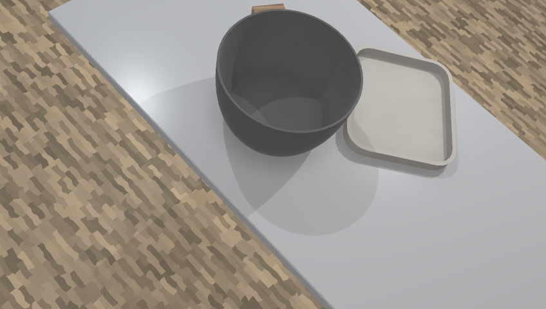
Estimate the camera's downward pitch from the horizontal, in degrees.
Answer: 63°
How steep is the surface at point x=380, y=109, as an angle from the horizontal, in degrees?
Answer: 0°
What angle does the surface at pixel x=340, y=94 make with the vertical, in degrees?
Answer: 11°
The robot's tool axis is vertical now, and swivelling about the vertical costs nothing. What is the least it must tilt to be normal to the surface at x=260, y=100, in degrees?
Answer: 0°
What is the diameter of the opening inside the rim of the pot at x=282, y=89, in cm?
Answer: 21.7 cm
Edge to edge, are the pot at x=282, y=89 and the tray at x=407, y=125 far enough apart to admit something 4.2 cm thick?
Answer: no
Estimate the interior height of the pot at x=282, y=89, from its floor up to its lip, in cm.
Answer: 13.0 cm
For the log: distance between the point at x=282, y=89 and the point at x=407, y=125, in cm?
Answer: 24.2 cm
